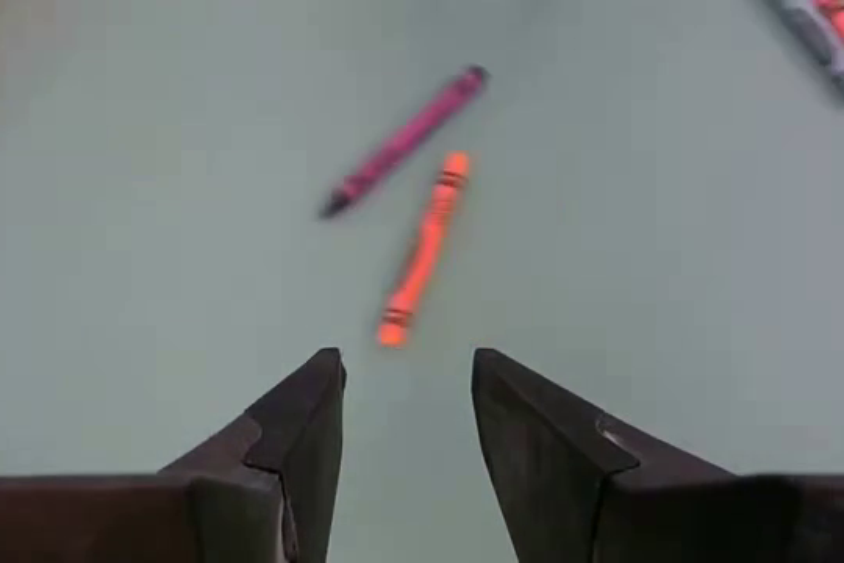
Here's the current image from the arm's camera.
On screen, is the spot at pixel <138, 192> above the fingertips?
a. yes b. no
a.
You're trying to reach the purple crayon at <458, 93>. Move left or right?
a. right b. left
a.
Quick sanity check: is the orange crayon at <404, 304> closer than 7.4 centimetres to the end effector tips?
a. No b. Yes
a.
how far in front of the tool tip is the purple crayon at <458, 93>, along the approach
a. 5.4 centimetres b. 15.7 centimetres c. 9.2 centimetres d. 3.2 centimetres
b.
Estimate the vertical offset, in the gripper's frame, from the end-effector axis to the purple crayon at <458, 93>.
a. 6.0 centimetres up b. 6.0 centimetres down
a.
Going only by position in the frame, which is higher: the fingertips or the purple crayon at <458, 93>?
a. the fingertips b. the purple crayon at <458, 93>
b.
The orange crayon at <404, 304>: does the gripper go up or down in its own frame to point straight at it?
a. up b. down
b.
